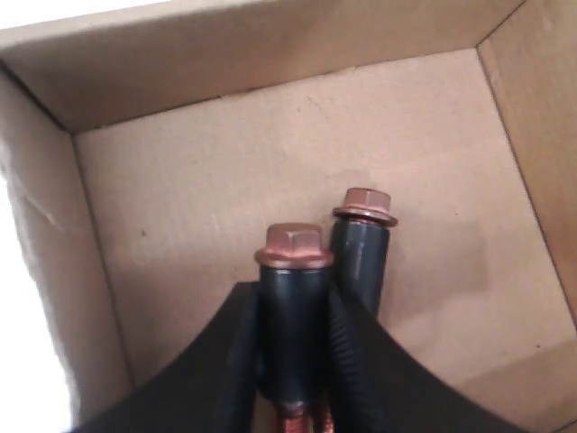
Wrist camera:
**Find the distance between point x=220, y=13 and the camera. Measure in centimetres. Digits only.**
10.7

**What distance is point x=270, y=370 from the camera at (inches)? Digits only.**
4.1

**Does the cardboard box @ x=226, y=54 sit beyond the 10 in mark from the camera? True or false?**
false

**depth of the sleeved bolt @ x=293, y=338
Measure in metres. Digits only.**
0.102

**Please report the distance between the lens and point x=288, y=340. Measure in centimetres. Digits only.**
10.2

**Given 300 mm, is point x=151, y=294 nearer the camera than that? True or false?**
true

